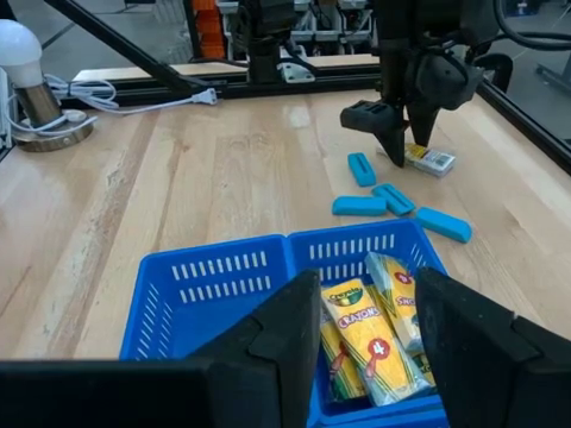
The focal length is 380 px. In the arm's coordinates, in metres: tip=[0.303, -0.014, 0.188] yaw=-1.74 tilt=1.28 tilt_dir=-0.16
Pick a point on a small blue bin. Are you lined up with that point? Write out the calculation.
Small blue bin: pixel (202, 284)
Going straight down, the gripper lands: below the image
Gap right in the image ~ -0.120 m
Gap up in the image ~ 0.147 m
Image right, in the arm's axes = (cos(yaw), sin(yaw)) = (cos(-1.74), sin(-1.74)) = (-0.168, -0.986)
Image up, in the arm's axes = (-sin(yaw), cos(yaw)) = (0.986, -0.168)
Move = gap right * image right + gap up * image up = -0.120 * (-0.168, -0.986) + 0.147 * (0.986, -0.168) = (0.165, 0.094) m
Target = tip + move = (0.303, -0.014) + (0.165, 0.094) = (0.468, 0.080) m
Distance to move = sqrt(0.165**2 + 0.094**2) = 0.190 m
Lined up (within 0.02 m)? 0.190 >= 0.02, so no
